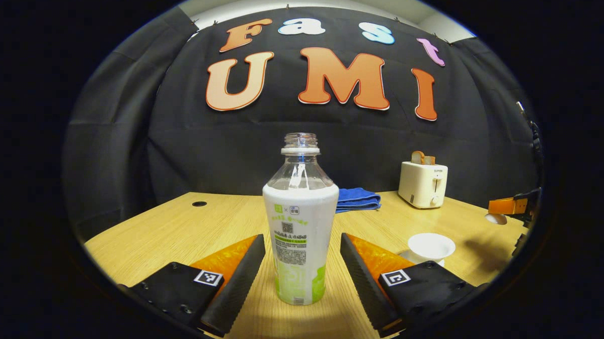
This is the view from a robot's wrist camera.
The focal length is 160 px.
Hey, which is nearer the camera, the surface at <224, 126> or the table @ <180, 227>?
The table @ <180, 227>

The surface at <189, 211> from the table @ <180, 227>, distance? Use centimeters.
Roughly 11.1 centimeters

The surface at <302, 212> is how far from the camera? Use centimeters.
Roughly 10.3 centimeters

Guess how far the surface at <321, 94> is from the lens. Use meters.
Roughly 0.540 meters

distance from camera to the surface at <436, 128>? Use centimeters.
Roughly 49.0 centimeters

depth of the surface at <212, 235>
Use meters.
Roughly 0.285 meters

